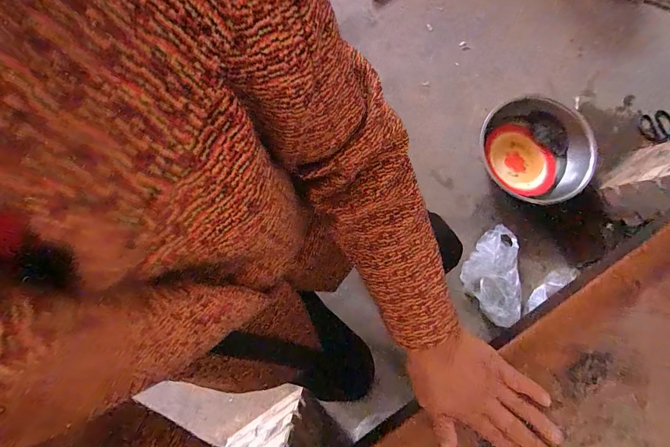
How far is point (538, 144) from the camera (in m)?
0.948
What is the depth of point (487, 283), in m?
0.889
